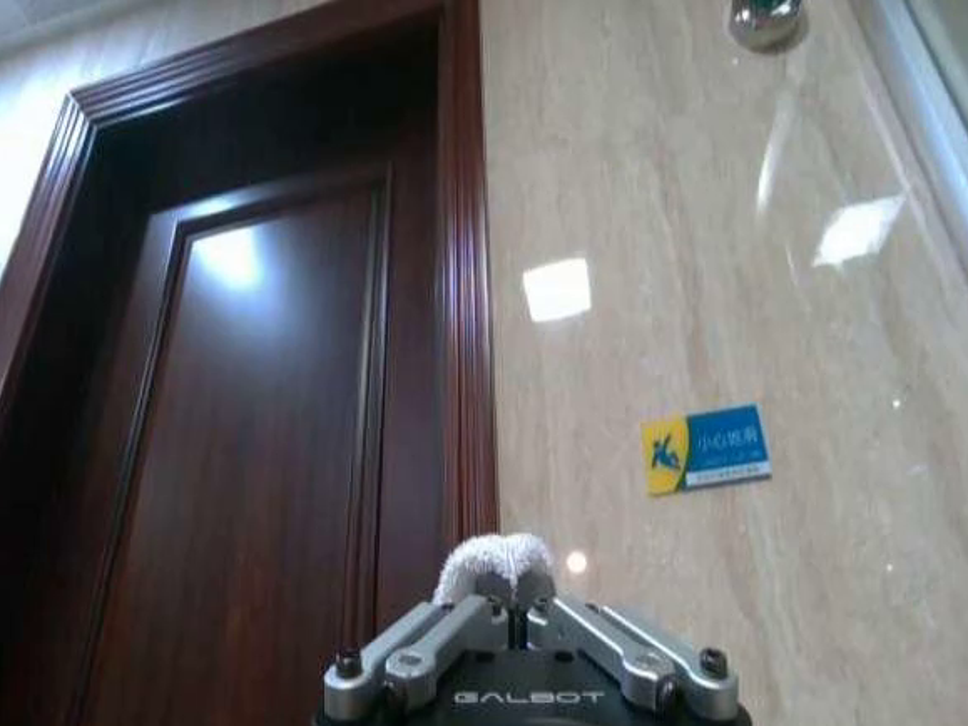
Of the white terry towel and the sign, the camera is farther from the sign.
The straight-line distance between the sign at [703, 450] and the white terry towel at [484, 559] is 43 centimeters.
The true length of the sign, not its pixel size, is 12 centimeters.
